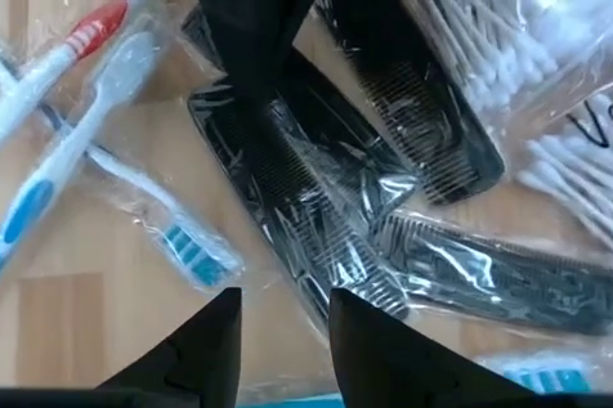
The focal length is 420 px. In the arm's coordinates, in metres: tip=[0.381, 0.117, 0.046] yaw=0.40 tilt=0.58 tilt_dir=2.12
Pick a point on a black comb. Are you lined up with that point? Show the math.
Black comb: pixel (510, 283)
Spot straight below the gripper: (286, 310)
Gap right in the picture ≈ 0.084 m
Gap up in the picture ≈ 0.009 m
Picture right, in the arm's axes = (cos(yaw), sin(yaw)) = (cos(0.40), sin(0.40)) = (0.921, 0.389)
Picture up, in the arm's axes = (-sin(yaw), cos(yaw)) = (-0.389, 0.921)
Move = gap right * picture right + gap up * picture up = 0.084 * (0.921, 0.389) + 0.009 * (-0.389, 0.921) = (0.074, 0.041) m
New position = tip + move = (0.381, 0.117) + (0.074, 0.041) = (0.455, 0.158) m
Distance to move = sqrt(0.074^2 + 0.041^2) = 0.085 m
Lined up (within 0.02 m)? 0.085 >= 0.02, so no
